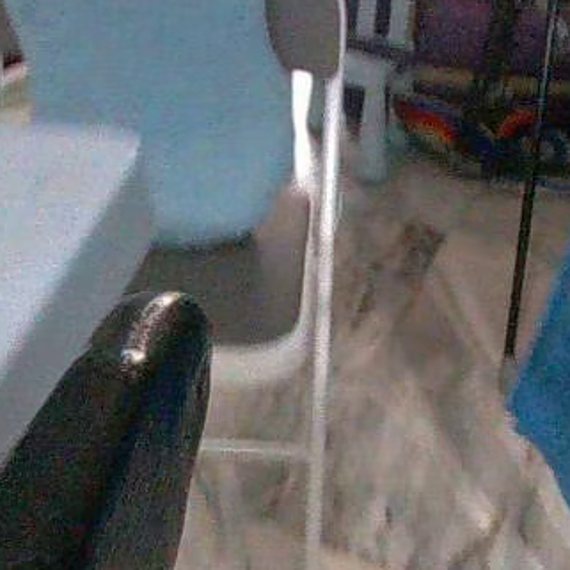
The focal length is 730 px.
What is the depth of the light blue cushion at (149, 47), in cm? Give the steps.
True span: about 24.7 cm
Edge pixels: (31, 68), (266, 28)
Span in pixels = sqrt((266 - 31)^2 + (68 - 28)^2) = 238 px
Depth = focal length * true span / span in pixels = 730 * 24.7 / 238 = 75.8 cm
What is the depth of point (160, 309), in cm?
9.3
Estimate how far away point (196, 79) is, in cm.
77.5
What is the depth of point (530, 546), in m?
1.016
